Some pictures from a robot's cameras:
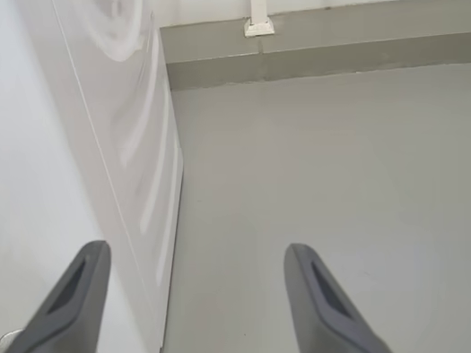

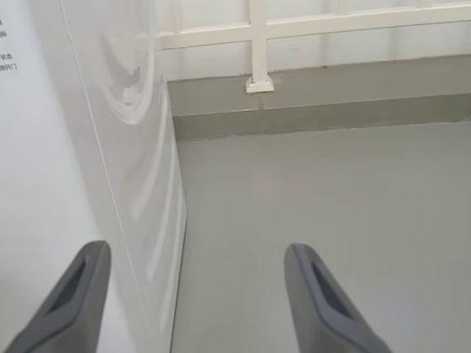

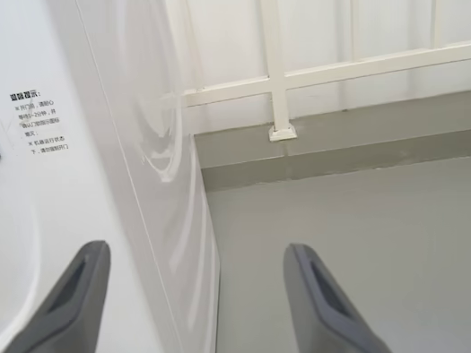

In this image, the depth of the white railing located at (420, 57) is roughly 41.8 inches.
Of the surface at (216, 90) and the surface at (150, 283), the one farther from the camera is the surface at (216, 90).
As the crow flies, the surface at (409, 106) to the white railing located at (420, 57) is 6.7 inches.
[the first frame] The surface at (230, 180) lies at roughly 29.8 inches from the camera.
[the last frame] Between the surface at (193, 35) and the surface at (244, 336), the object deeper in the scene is the surface at (193, 35).
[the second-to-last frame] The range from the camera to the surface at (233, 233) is 31.0 inches.
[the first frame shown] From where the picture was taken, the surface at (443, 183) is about 27.8 inches away.
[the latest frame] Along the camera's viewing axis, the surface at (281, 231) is 36.4 inches out.
